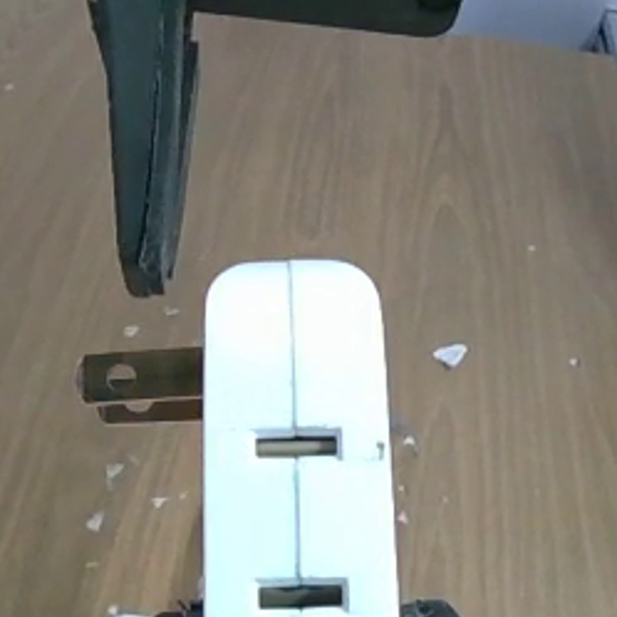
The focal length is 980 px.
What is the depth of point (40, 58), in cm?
61.9
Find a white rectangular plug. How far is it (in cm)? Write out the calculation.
Location: (301, 524)
Opposite edges: (205, 565), (395, 563)
Span in pixels = sqrt((395 - 205)**2 + (565 - 563)**2) = 190 px
Real span ~ 1.6 cm
Depth = focal length * real span / span in pixels = 980 * 1.6 / 190 = 8.3 cm
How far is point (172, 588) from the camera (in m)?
0.357
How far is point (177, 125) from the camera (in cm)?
13.0
